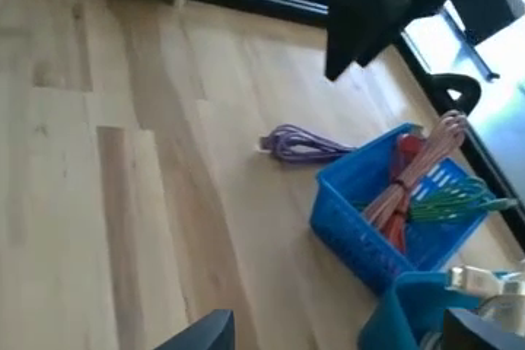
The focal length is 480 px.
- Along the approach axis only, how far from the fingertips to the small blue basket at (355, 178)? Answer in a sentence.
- Along the gripper's pointing direction, the small blue basket at (355, 178) lies ahead of the fingertips by 11.7 in.
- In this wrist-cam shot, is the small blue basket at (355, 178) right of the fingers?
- Yes
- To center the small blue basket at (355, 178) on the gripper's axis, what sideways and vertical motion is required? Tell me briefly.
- It's 1.3 in right and 1.3 in down.
